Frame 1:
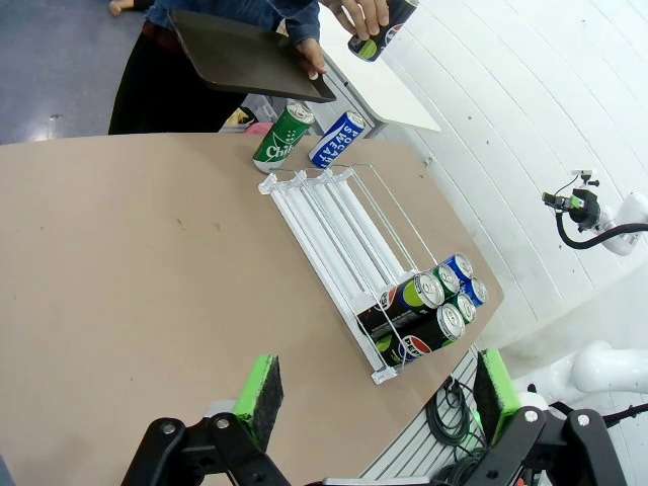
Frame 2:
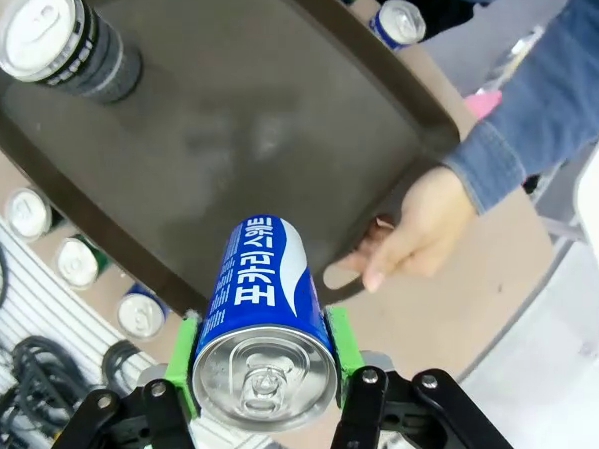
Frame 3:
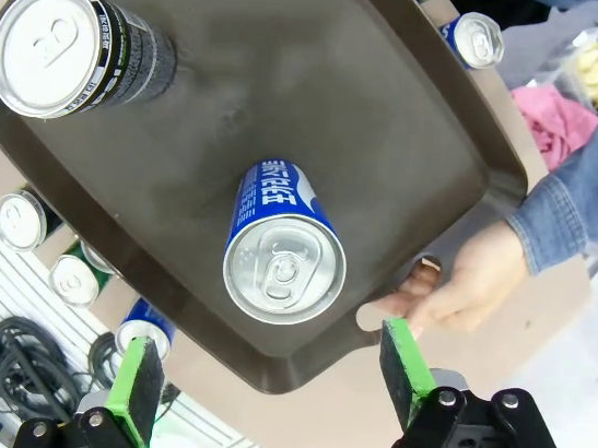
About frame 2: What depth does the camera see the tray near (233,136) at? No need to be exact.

It's 31 cm away.

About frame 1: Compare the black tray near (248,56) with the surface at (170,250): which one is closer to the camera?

The surface at (170,250), it seems.

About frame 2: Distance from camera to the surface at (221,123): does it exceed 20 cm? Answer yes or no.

Yes

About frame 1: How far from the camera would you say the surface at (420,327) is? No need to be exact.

Looks like 50 cm.

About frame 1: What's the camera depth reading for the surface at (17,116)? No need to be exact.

Its depth is about 120 cm.

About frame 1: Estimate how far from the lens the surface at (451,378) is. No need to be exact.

86 cm.

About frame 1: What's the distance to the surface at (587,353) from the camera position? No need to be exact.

70 cm from the camera.

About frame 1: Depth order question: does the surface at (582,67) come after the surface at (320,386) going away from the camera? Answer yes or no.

Yes

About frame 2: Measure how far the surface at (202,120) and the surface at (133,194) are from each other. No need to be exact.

9 cm

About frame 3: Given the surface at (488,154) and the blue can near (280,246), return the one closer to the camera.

The blue can near (280,246), I think.

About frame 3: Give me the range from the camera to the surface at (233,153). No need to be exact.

29 cm.

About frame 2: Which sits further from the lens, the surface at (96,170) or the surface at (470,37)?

The surface at (470,37) is the more distant one.

